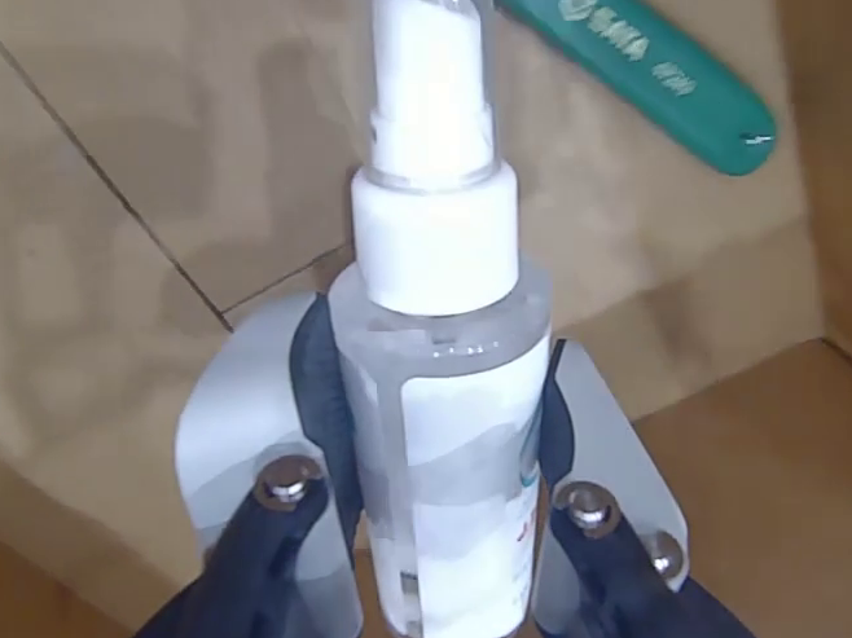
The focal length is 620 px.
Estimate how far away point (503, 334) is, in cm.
10.5
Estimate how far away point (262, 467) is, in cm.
9.8
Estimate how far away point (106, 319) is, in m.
0.172
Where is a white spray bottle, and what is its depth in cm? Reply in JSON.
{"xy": [438, 311], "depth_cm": 10.2}
